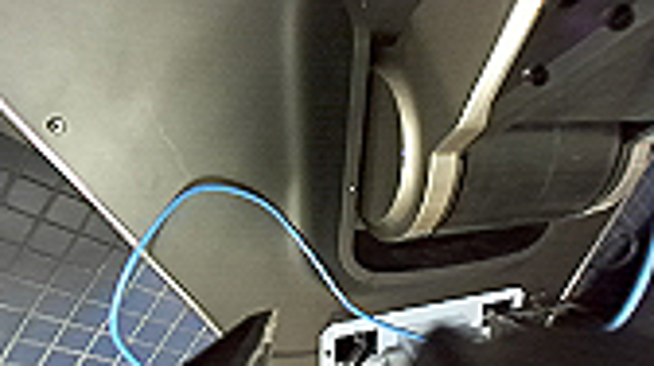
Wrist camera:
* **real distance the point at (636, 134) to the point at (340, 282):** 22.5 centimeters.
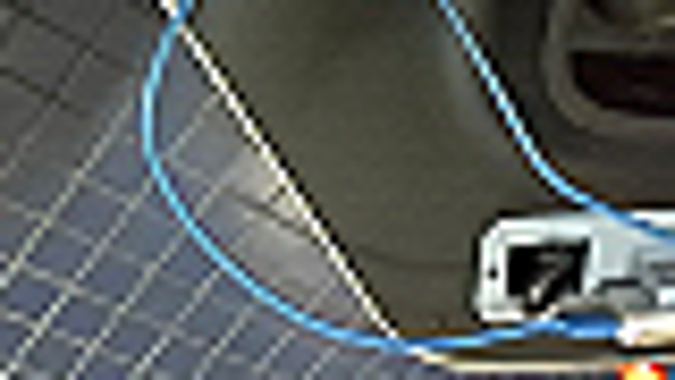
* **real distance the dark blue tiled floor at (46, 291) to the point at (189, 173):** 17.7 centimeters.
